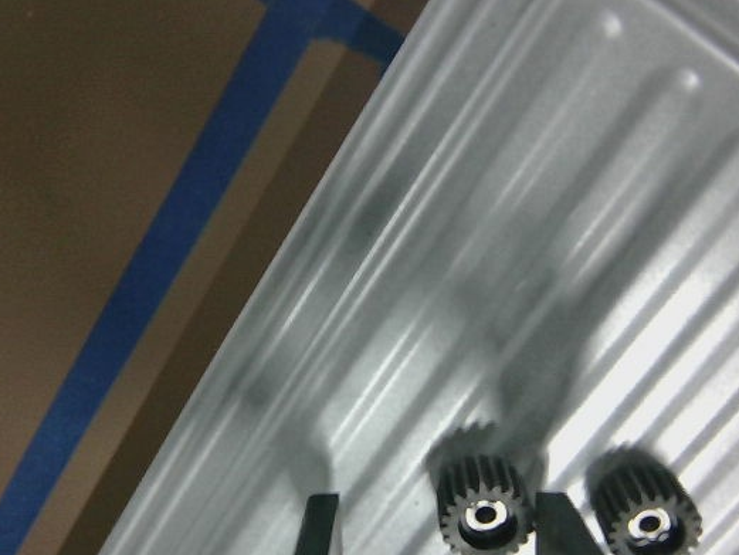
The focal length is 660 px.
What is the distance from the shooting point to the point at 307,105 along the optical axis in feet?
0.44

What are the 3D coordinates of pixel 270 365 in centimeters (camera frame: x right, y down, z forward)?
(-2.2, 2.0, 14.7)

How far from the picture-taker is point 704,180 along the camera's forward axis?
5.22 inches

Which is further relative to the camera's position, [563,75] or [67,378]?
[67,378]

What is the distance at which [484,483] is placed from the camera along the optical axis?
14.5 centimetres

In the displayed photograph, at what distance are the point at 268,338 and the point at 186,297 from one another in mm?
20

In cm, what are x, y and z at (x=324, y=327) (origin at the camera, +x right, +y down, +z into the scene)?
(-1.0, 1.1, 14.5)

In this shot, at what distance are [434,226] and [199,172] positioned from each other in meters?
0.05

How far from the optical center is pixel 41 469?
0.16m

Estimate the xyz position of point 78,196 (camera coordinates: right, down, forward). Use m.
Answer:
(-0.061, -0.017, 0.141)

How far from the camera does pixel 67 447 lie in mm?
158

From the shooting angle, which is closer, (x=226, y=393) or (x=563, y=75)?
(x=563, y=75)

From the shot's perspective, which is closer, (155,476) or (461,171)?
(461,171)

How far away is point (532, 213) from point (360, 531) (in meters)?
0.09

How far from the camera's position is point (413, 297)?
14.2 cm

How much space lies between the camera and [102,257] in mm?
144

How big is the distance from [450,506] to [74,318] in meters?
0.09

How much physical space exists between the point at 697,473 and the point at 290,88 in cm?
12.6

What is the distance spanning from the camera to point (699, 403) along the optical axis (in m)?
0.15

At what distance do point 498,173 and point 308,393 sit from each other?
0.210ft

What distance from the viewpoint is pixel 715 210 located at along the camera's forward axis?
13.4 centimetres
